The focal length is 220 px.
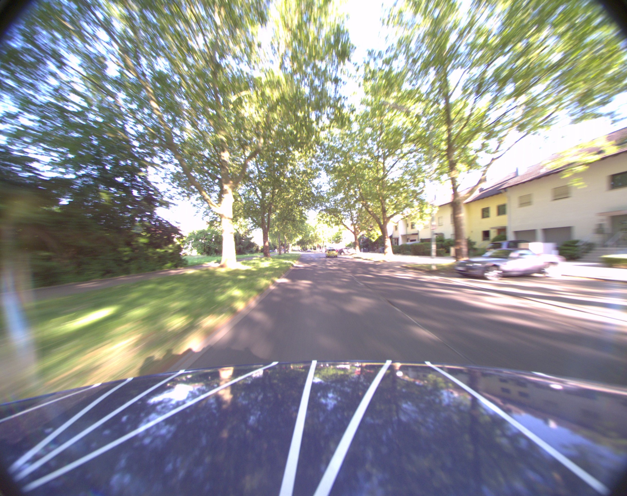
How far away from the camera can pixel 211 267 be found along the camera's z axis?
722 inches

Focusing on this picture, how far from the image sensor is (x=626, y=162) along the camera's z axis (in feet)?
45.0

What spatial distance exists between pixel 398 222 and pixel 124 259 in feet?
139

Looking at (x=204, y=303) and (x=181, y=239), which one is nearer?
(x=204, y=303)

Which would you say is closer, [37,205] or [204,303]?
[204,303]

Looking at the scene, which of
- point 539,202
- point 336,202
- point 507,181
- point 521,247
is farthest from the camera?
point 336,202

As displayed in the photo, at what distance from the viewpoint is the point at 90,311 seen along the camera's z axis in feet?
18.0

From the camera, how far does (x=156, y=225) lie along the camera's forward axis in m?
17.4

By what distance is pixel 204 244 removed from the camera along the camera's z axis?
160 ft

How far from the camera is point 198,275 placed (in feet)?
41.6

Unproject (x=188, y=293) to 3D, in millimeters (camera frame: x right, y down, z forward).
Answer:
(-4458, 1498, 7750)

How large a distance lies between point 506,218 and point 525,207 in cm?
382

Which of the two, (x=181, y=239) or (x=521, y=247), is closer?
(x=521, y=247)

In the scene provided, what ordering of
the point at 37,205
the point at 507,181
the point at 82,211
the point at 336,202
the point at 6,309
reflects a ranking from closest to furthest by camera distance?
1. the point at 6,309
2. the point at 37,205
3. the point at 82,211
4. the point at 507,181
5. the point at 336,202

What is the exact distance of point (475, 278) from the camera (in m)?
9.00

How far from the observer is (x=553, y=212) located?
58.4ft

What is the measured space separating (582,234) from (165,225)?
110ft

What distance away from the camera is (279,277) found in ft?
39.9

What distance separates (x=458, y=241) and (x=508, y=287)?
4.82 m

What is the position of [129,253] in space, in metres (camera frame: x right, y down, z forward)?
(-14.43, 0.24, 17.13)

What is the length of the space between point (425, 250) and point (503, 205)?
9.11 metres

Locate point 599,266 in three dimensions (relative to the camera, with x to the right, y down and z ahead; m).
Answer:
(15.90, 0.89, 12.30)

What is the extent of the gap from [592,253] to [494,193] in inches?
473
